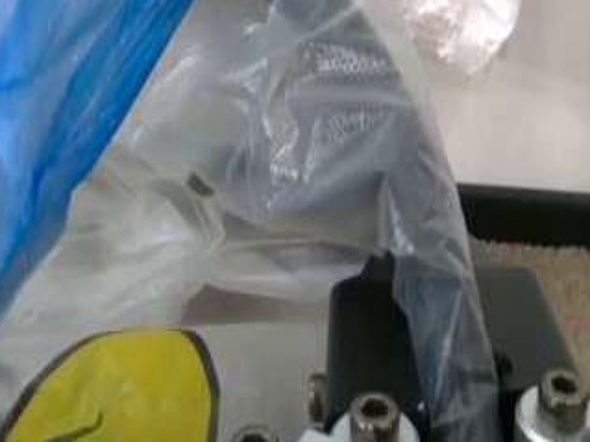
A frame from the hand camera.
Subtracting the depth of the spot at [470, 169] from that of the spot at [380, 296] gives -407 millimeters.
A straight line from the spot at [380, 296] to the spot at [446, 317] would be 20 millimeters long.
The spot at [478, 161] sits 516 millimeters from the camera.
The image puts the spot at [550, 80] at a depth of 454 millimeters.
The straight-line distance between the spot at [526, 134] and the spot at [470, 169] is 55 millimeters.
